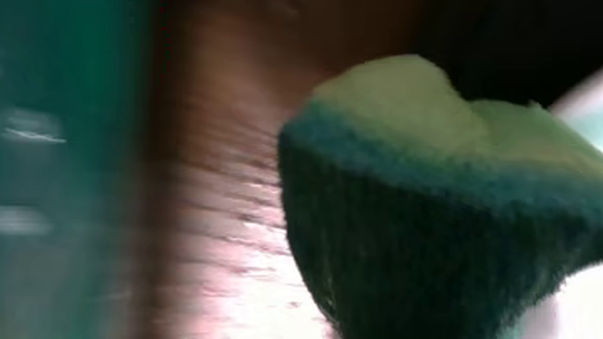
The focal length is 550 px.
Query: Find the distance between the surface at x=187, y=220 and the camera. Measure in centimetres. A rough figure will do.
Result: 15 cm
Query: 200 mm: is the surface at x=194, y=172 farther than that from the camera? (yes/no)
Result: no
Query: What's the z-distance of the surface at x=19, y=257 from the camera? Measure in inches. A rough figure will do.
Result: 6 in
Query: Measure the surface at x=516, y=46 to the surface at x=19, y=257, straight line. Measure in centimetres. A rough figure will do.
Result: 14 cm
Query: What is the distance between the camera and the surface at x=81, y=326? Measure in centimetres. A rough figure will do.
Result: 16 cm
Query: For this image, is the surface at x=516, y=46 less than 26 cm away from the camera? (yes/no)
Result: yes
